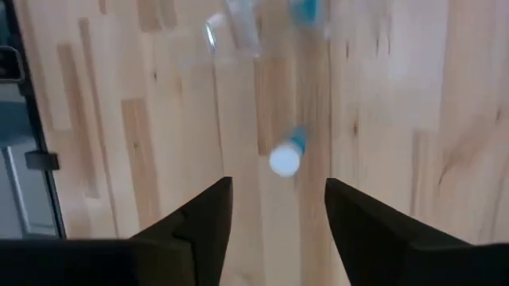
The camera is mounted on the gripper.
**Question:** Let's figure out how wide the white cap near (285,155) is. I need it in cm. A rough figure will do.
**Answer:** 2 cm

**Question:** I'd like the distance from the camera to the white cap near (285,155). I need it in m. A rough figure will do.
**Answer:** 0.19 m

